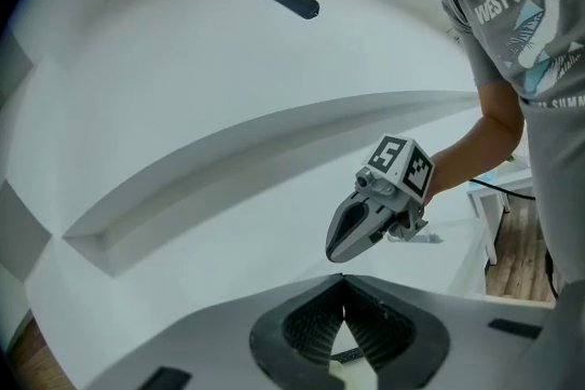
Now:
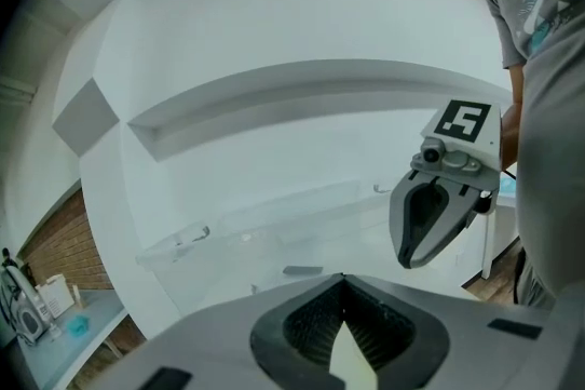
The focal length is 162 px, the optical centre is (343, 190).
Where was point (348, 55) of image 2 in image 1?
[316, 96]
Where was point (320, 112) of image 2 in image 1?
[296, 170]
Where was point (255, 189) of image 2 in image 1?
[248, 288]
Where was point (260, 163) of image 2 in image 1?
[244, 255]
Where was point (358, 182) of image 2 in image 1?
hidden
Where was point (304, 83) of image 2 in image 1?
[268, 139]
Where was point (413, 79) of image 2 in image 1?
[379, 105]
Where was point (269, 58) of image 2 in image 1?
[219, 119]
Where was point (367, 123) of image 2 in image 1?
[351, 166]
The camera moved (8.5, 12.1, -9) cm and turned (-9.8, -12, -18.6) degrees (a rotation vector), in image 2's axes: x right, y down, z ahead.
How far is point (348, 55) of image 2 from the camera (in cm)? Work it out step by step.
In image 1: (316, 96)
Lens distortion: too large to triangulate
Depth ≈ 42.8 cm
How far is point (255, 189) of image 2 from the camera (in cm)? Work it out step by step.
In image 1: (248, 288)
Lens distortion: too large to triangulate
Depth ≈ 54.9 cm
